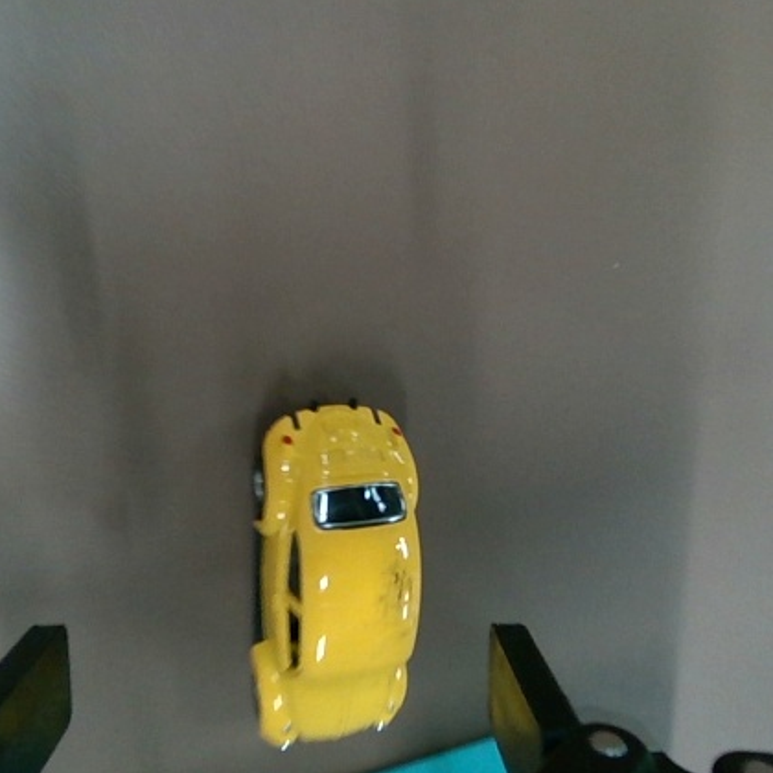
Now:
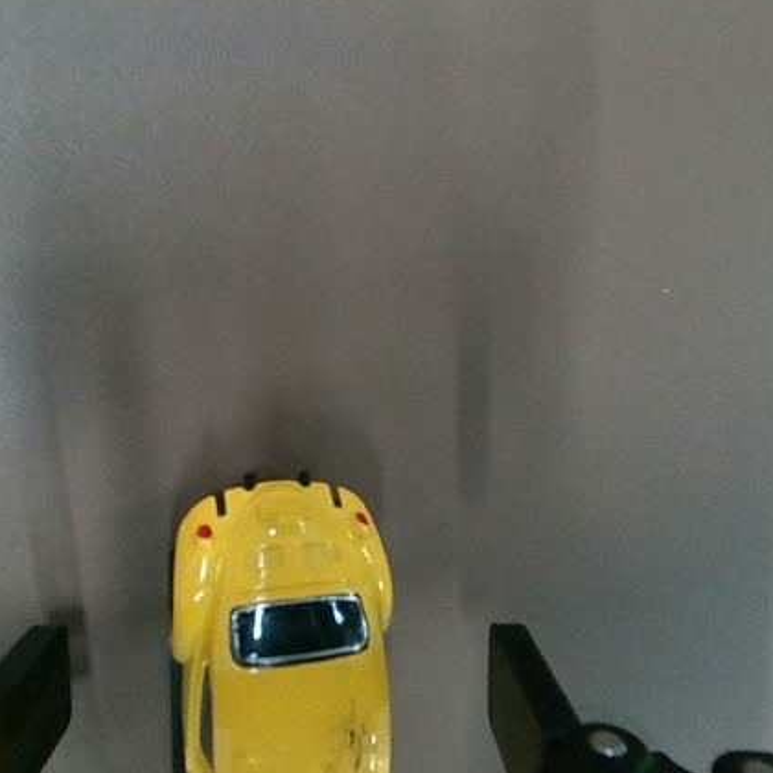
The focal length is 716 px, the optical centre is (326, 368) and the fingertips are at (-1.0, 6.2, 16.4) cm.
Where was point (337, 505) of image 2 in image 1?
[378, 422]
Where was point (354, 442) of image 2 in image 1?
[386, 377]
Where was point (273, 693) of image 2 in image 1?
[341, 547]
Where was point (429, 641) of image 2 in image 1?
[441, 529]
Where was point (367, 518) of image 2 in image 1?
[399, 431]
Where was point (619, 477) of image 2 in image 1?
[579, 405]
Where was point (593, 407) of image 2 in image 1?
[561, 353]
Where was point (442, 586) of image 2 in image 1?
[451, 484]
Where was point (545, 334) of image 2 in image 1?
[526, 296]
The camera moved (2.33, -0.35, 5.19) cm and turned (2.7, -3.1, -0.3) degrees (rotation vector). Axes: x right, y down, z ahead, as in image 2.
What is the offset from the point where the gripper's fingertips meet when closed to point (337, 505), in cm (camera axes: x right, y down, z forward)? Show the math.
Match in image 1: (378, 422)
Lens distortion: small
Corrected for the turn = (378, 422) rotated by (-2.7, 3.1, 0.3) degrees = (417, 457)
Shift in x = 417 - 337 = 80 px
Pixels from centre = 417 - 326 = 91 px
Depth = (focal length · move right - pixels from centre · move ahead) / shift = (716 · 2.33 - 91 · 5.19) / 80 = (1668.28 - 472.29) / 80 = 1195.99 / 80 = 14.9 cm
Right of the camera = (x - centre x) · depth / focal length = (337 - 326) · 14.9 / 716 = 0.2 cm
Down from the camera = (y - centre y) · depth / focal length = (505 - 368) · 14.9 / 716 = 2.9 cm
From the fingertips = (right, down, depth) - fingertips = (0.2, 2.9, 14.9) - (-1.0, 6.2, 16.4) = (1.2, -3.3, -1.5) cm
Would the fingertips close on that exact spot? no
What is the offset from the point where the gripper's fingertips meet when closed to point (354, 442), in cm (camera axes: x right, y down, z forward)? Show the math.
Match in image 1: (386, 377)
Lens distortion: small
Corrected for the turn = (386, 377) rotated by (-2.7, 3.1, 0.3) degrees = (425, 411)
Shift in x = 425 - 354 = 71 px
Pixels from centre = 425 - 326 = 99 px
Depth = (focal length · move right - pixels from centre · move ahead) / shift = (716 · 2.33 - 99 · 5.19) / 71 = (1668.28 - 513.81) / 71 = 1154.47 / 71 = 16.3 cm
Right of the camera = (x - centre x) · depth / focal length = (354 - 326) · 16.3 / 716 = 0.6 cm
Down from the camera = (y - centre y) · depth / focal length = (442 - 368) · 16.3 / 716 = 1.7 cm
From the fingertips = (right, down, depth) - fingertips = (0.6, 1.7, 16.3) - (-1.0, 6.2, 16.4) = (1.6, -4.5, -0.1) cm
Would the fingertips close on that exact spot? no
